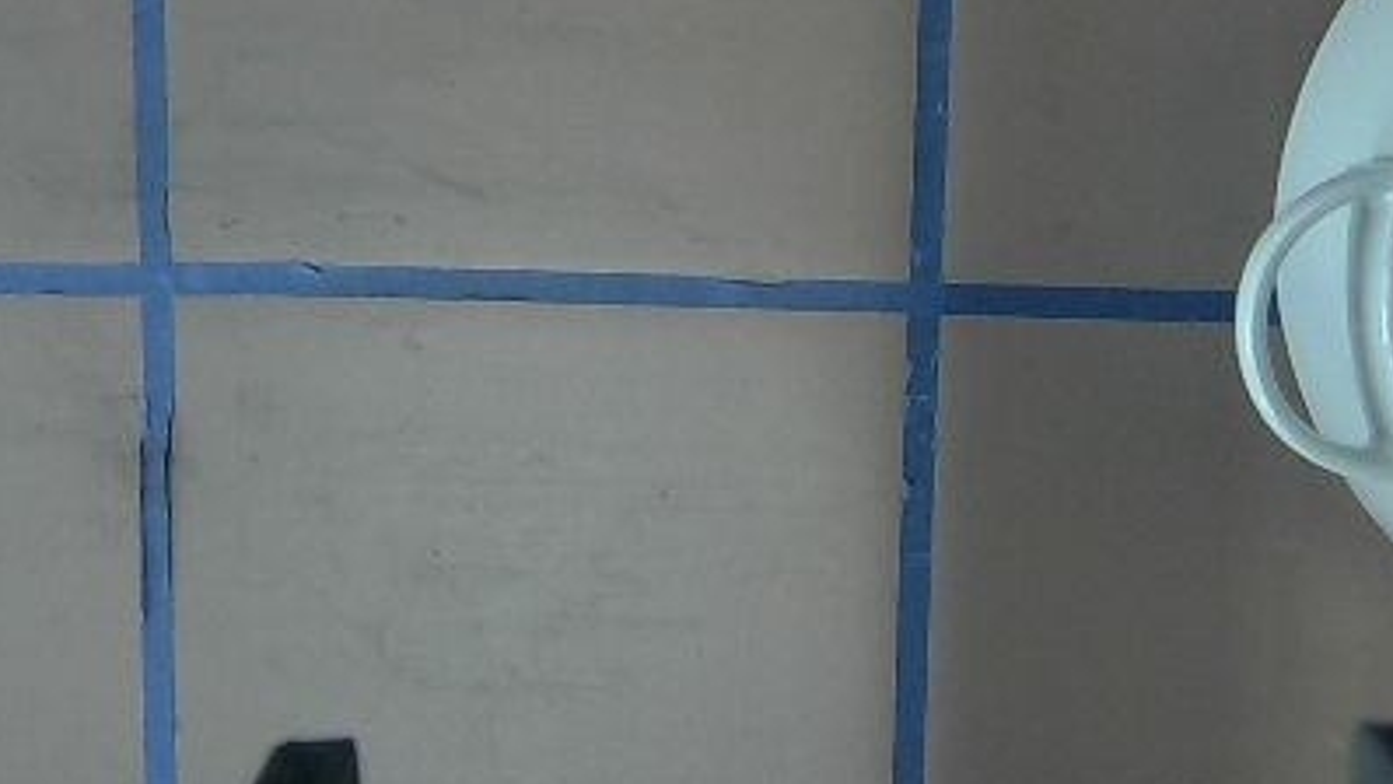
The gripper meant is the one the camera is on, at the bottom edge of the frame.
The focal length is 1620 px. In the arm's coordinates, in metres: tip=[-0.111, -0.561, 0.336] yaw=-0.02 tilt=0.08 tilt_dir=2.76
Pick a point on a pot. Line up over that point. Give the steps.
Pot: pixel (1373, 75)
Going straight down, the gripper lands at: (843, 291)
Error right in the image ≈ 0.131 m
Error up in the image ≈ 0.066 m
Image right, in the arm's axes = (cos(yaw), sin(yaw)) = (cos(-0.02), sin(-0.02)) = (1.000, -0.020)
Image up, in the arm's axes = (-sin(yaw), cos(yaw)) = (0.020, 1.000)
Move = error right × image right + error up × image up = 0.131 × (1.000, -0.020) + 0.066 × (0.020, 1.000) = (0.132, 0.063) m
New position = tip + move = (-0.111, -0.561) + (0.132, 0.063) = (0.021, -0.498) m
Length of the move = √(0.132² + 0.063²) = 0.146 m
Already lined up (within 0.02 m)? 0.146 ≥ 0.02, so no
